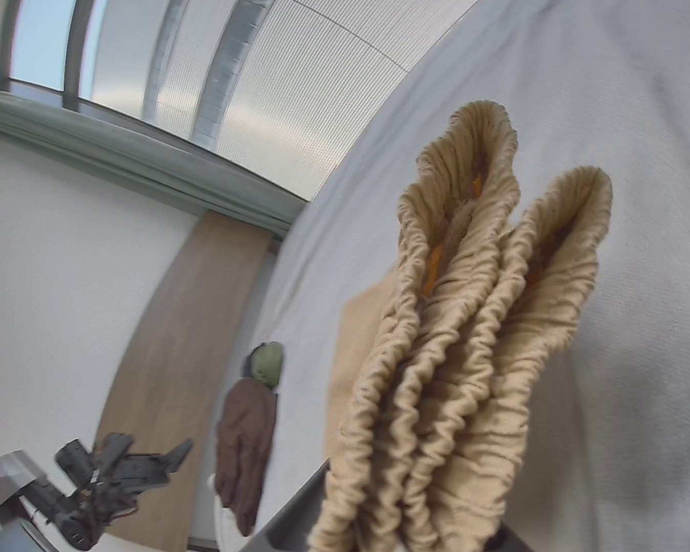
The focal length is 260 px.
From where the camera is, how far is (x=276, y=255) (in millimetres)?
1490

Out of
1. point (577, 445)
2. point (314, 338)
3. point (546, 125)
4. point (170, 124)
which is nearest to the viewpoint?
point (577, 445)

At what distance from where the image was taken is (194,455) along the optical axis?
753mm

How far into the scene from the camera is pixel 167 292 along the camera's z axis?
3.457ft

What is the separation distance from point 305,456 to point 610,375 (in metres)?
0.328

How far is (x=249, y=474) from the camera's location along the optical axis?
0.407m

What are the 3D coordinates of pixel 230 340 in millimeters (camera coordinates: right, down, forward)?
(-492, 260, 1069)

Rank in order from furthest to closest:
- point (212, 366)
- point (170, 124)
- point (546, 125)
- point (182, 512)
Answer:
point (170, 124), point (212, 366), point (182, 512), point (546, 125)

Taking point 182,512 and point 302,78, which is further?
point 302,78

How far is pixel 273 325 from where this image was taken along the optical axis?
0.770m

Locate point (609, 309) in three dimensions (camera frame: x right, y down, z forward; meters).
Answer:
(0.114, 0.011, 0.080)

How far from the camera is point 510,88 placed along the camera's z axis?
0.216m

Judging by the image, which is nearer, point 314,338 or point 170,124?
point 314,338

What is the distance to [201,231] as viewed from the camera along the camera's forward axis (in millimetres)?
1301

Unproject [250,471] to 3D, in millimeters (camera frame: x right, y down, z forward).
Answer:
(-191, 356, 409)

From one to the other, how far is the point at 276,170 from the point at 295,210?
229 millimetres

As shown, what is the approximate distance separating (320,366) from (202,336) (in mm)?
881

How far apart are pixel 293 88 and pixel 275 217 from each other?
2.055ft

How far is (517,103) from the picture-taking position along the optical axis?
0.645 feet

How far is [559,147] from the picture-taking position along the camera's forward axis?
0.135 meters

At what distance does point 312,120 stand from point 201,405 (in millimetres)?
1260

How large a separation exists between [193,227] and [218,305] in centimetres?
53.1
